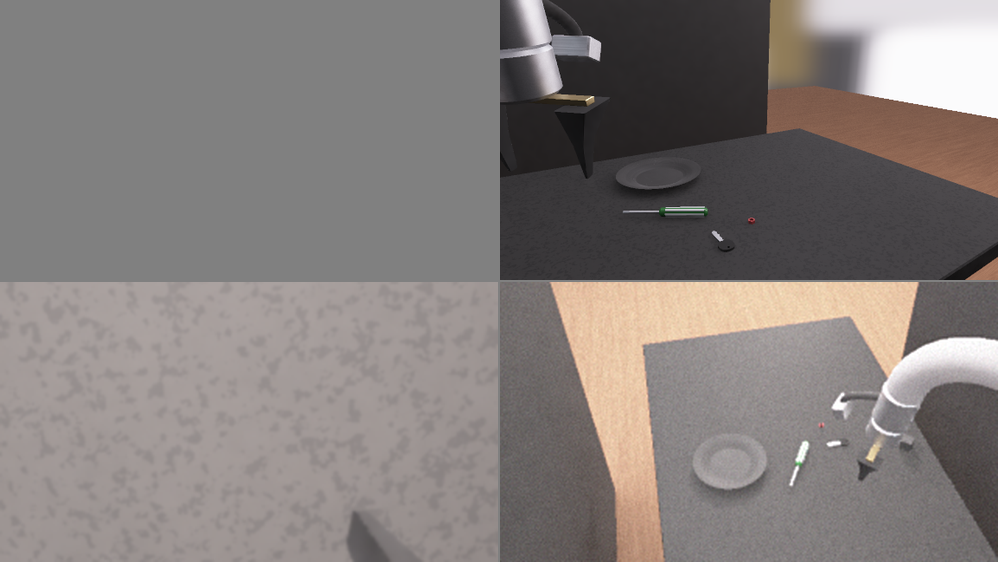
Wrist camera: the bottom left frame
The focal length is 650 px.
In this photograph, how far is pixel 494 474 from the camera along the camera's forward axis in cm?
28.8

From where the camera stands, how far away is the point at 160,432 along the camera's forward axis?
0.842 ft

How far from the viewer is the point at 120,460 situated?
0.258 metres

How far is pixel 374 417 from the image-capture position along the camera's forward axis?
0.270 m

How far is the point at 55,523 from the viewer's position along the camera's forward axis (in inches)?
10.32
